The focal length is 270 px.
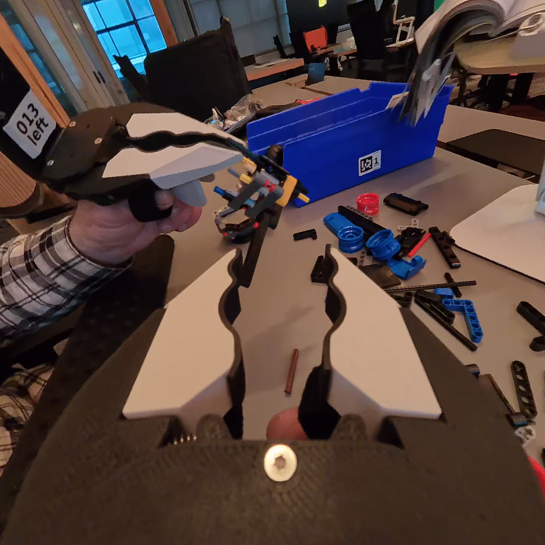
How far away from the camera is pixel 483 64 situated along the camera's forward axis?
0.223 meters

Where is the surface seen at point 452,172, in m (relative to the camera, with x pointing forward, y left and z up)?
(0.408, -0.279, 0.153)

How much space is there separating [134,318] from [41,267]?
11.5 centimetres

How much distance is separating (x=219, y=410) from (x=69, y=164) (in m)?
0.227

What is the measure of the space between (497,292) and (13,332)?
0.519 m

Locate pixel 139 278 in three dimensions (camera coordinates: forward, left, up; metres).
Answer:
(0.363, 0.173, -0.009)

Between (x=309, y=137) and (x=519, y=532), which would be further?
(x=309, y=137)

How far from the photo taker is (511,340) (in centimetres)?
20.0

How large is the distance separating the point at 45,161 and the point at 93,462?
252mm

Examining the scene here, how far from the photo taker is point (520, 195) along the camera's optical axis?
322 mm

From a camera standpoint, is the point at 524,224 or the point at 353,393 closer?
the point at 353,393

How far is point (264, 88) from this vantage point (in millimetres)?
1521

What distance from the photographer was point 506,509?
0.147 feet

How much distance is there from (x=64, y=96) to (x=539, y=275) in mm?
5011

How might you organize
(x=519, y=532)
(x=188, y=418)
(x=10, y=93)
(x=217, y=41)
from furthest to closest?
(x=217, y=41) > (x=10, y=93) > (x=188, y=418) > (x=519, y=532)

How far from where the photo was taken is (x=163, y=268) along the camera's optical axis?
0.387 meters

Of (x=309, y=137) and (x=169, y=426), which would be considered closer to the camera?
(x=169, y=426)

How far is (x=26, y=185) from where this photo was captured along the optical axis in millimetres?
578

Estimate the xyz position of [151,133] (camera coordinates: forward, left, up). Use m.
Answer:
(0.206, 0.088, 0.103)

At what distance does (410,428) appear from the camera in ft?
0.187

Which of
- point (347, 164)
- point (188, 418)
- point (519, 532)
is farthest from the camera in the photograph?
point (347, 164)

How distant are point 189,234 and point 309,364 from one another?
1.062 feet

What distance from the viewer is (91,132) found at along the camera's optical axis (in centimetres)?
21.9
